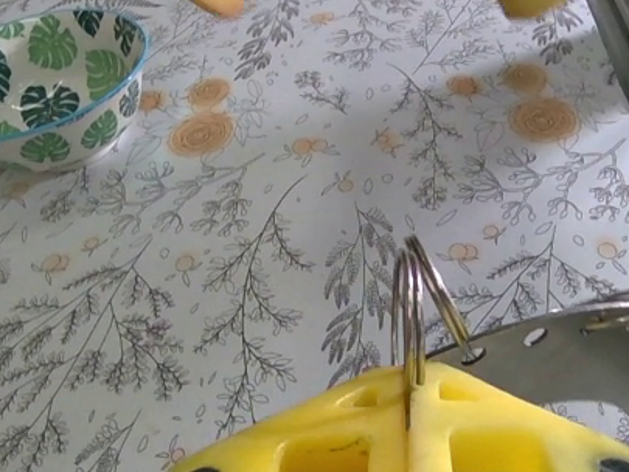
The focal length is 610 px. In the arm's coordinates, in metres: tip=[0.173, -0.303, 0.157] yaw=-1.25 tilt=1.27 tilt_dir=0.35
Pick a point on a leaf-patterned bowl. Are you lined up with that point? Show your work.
Leaf-patterned bowl: at (39, 92)
Going straight down, the gripper lands: below the image
Gap right in the image ≈ -0.239 m
Gap up in the image ≈ 0.262 m
Image right, in the arm's axes = (cos(yaw), sin(yaw)) = (cos(-1.25), sin(-1.25)) = (0.315, -0.949)
Image up, in the arm's axes = (-sin(yaw), cos(yaw)) = (0.949, 0.315)
Move = gap right × image right + gap up × image up = -0.239 × (0.315, -0.949) + 0.262 × (0.949, 0.315) = (0.173, 0.309) m
New position = tip + move = (0.173, -0.303) + (0.173, 0.309) = (0.346, 0.006) m
Length of the move = √(0.173² + 0.309²) = 0.354 m
Lined up (within 0.02 m)? 0.354 ≥ 0.02, so no
